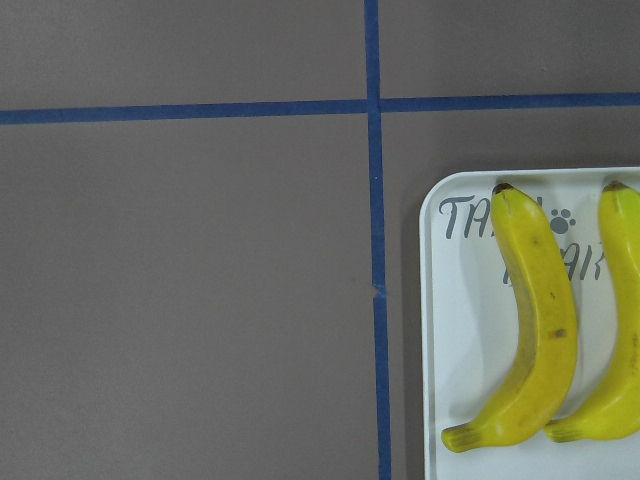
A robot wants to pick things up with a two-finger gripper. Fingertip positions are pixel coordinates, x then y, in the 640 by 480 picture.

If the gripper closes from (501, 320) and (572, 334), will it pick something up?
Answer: Yes

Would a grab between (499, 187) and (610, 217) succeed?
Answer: No

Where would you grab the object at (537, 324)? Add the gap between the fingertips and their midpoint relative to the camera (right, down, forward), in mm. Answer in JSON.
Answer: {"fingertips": [[491, 334], [582, 342]], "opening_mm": 70, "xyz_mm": [161, 71, 345]}

